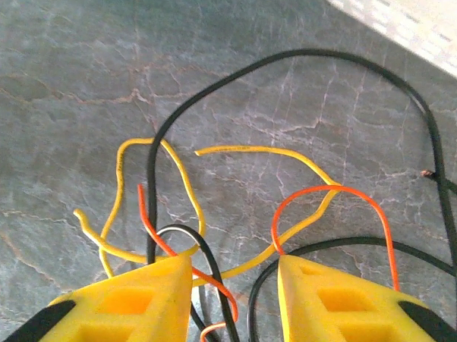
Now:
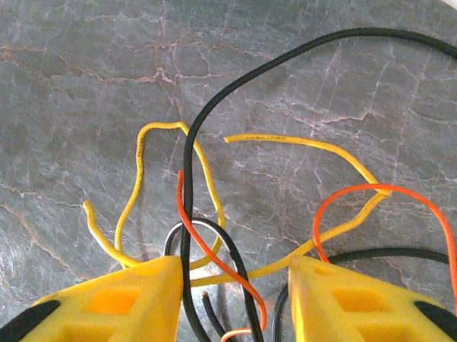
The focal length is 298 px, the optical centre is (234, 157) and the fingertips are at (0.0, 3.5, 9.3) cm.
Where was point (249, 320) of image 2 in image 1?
[224, 316]
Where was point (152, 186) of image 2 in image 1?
[133, 198]
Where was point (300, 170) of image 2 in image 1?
[264, 174]
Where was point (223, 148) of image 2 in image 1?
[196, 159]
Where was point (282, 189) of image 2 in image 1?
[250, 192]
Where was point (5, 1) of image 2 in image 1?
out of view
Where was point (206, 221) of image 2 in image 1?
[183, 226]
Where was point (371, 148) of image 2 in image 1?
[323, 151]
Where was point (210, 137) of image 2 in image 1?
[184, 149]
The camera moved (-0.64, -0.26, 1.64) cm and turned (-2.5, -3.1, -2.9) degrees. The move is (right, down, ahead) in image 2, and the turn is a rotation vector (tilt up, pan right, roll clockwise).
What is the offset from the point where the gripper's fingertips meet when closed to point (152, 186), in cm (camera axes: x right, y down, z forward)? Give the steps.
Match in image 1: (133, 198)
Lens distortion: small
With the camera's turn undone = (133, 198) rotated by (2.5, 3.1, 2.9) degrees = (150, 180)
Shift in y = 180 - 186 = -6 px, too small to triangulate
Estimated depth ≈ 15.8 cm
Right of the camera = (x - centre x) × depth / focal length = (152 - 234) × 15.8 / 298 = -4.3 cm
Down from the camera = (y - centre y) × depth / focal length = (186 - 157) × 15.8 / 298 = 1.5 cm
From the fingertips = (right, down, depth) - fingertips = (-4.3, 1.5, 15.8) - (0.0, 3.5, 9.3) = (-4.3, -2.0, 6.5) cm
Would the fingertips close on that exact spot? no
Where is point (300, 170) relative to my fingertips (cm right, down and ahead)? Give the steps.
Match in image 1: (264, 174)
Lens distortion: small
With the camera's turn undone = (264, 174) rotated by (2.5, 3.1, 2.9) degrees = (280, 163)
Shift in x = 280 - 300 = -20 px
Pixels from centre = 280 - 234 = 46 px
Depth = (focal length × move right - pixels from centre × move ahead) / shift = (298 × (-0.64) - 46 × 1.64) / (-20) = (-190.72 - 75.44) / (-20) = -266.16 / (-20) = 13.3 cm
Right of the camera = (x - centre x) × depth / focal length = (300 - 234) × 13.3 / 298 = 2.9 cm
Down from the camera = (y - centre y) × depth / focal length = (170 - 157) × 13.3 / 298 = 0.6 cm
From the fingertips = (right, down, depth) - fingertips = (2.9, 0.6, 13.3) - (0.0, 3.5, 9.3) = (2.9, -2.9, 4.0) cm
Would the fingertips close on that exact spot? no
